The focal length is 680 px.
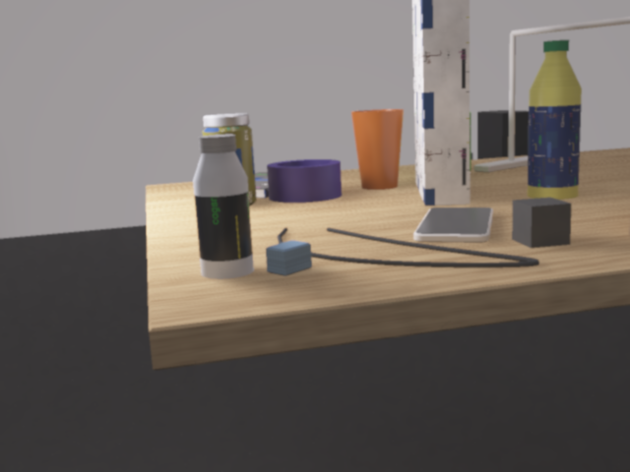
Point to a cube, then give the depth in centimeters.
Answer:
(541, 222), 61.2 centimeters

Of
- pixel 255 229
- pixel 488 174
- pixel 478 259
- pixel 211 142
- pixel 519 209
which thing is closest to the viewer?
pixel 211 142

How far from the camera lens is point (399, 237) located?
27.01 inches

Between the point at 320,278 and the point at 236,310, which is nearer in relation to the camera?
the point at 236,310

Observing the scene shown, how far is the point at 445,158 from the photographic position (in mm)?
838

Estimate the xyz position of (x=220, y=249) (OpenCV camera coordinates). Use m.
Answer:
(-0.078, 0.011, 0.560)

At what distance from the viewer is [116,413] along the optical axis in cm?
212.5

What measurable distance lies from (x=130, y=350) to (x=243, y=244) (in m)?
2.226

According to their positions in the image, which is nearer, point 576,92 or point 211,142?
point 211,142

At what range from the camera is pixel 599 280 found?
0.528m

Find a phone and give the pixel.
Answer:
[455, 225]

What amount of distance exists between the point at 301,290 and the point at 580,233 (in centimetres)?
30.6

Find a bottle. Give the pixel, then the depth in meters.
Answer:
(554, 127), 0.834 meters

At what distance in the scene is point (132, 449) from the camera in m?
1.901

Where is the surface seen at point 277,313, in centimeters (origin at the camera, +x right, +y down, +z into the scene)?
(-2.6, 5.3, 47.3)

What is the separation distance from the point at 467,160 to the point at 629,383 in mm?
1645

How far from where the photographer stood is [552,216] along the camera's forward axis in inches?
24.13

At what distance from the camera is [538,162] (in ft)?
2.801

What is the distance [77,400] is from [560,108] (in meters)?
1.896

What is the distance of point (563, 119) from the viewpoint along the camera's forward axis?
2.725 ft
